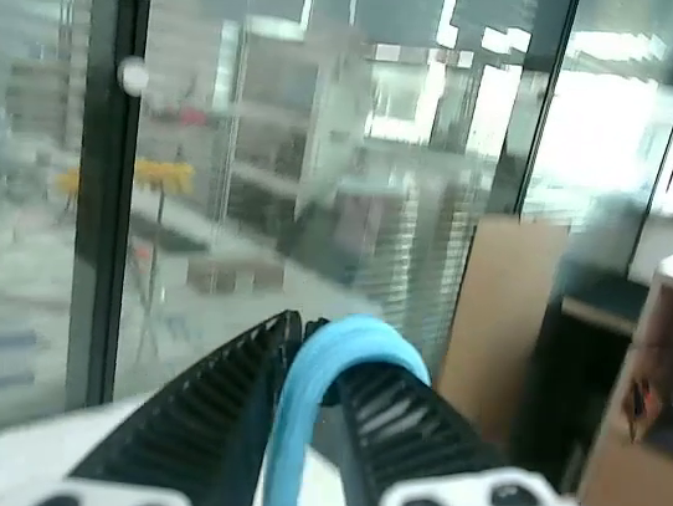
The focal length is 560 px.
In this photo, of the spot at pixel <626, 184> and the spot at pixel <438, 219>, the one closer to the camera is the spot at pixel <438, 219>.
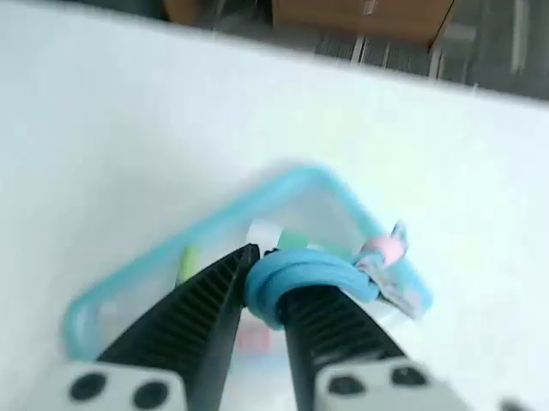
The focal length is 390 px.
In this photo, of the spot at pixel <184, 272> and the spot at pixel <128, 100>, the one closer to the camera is the spot at pixel <184, 272>.
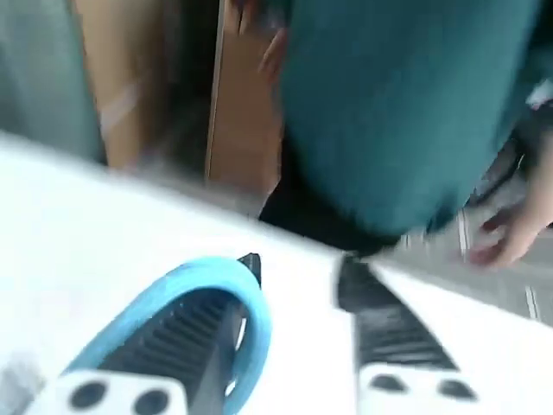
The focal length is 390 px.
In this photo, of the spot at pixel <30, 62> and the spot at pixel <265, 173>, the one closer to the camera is the spot at pixel <30, 62>.
